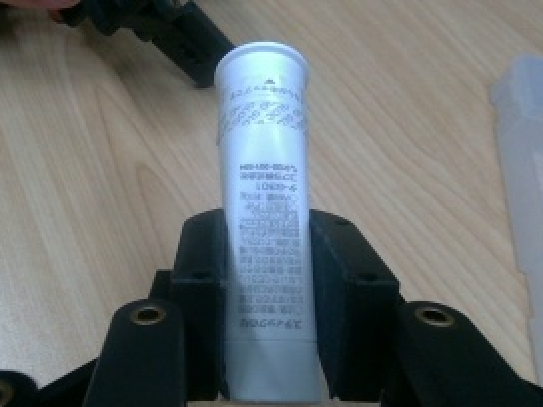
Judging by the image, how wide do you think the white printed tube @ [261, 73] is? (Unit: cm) 1.8cm
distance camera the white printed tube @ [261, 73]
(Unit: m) 0.115m
